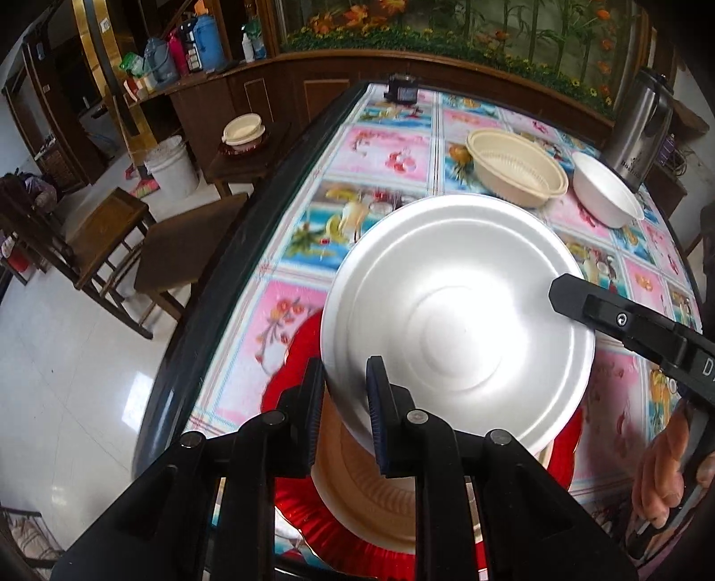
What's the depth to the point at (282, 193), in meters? 0.302 m
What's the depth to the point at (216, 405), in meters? 0.183 m
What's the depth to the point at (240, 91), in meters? 1.009 m
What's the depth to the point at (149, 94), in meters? 0.983 m
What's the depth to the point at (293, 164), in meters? 0.332 m
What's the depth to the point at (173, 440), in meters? 0.165 m
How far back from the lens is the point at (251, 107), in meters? 1.109 m
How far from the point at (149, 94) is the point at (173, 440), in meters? 1.812 m
